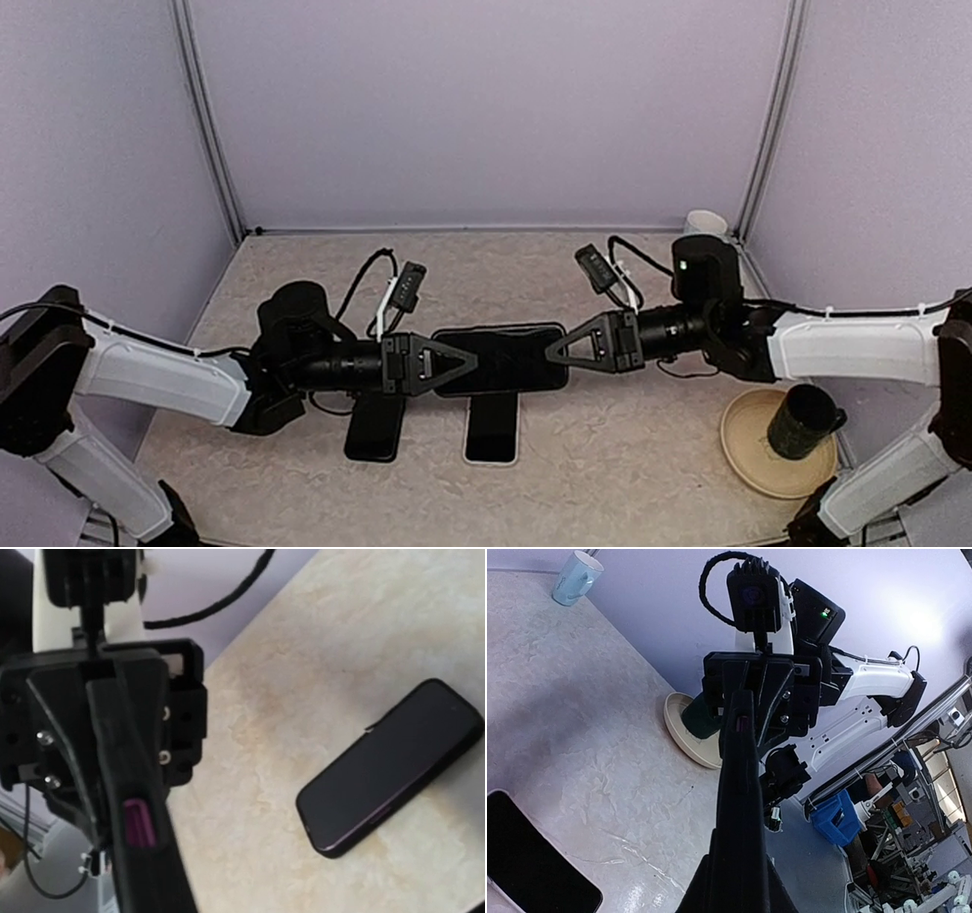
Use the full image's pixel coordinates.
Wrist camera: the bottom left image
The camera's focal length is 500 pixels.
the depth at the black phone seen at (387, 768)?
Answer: 0.343 meters.
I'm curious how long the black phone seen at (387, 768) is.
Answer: 0.150 meters.
